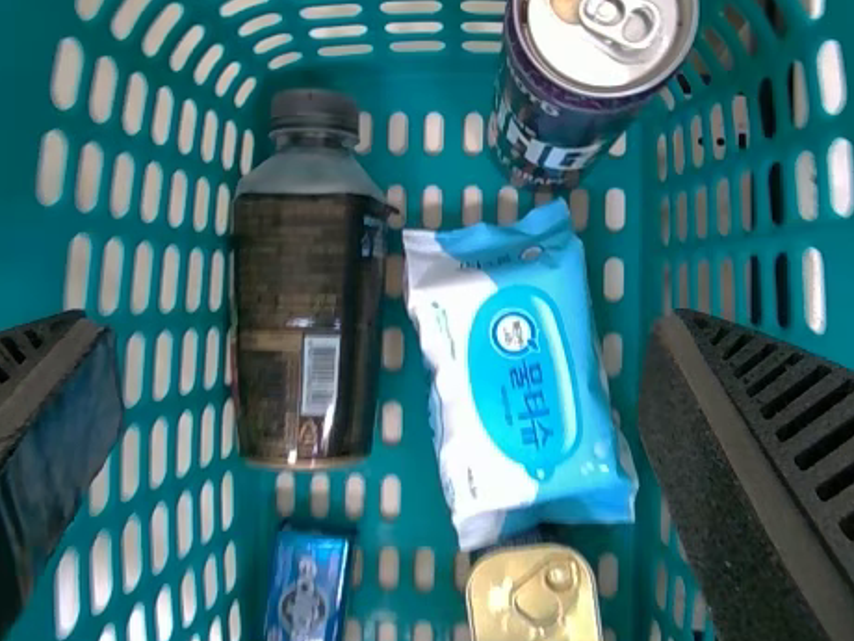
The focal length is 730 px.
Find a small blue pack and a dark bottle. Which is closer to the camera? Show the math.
Small blue pack: pixel (305, 612), depth ≈ 34.0 cm
Dark bottle: pixel (301, 298), depth ≈ 30.1 cm
Comparison: 30.1 < 34.0
Answer: dark bottle
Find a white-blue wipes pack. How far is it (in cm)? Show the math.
Location: (526, 381)
Opposite edges: (485, 223), (544, 522)
Size in the image = √((544 − 485)² + (522 − 223)²) = 305 px
True size ≈ 14.0 cm
Distance = focal length × true size / size in the image = 730 × 14.0 / 305 = 33.5 cm
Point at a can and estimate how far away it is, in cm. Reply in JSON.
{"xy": [589, 58], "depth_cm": 21.6}
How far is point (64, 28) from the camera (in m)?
0.220
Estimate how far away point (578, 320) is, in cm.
31.1
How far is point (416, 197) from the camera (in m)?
0.369
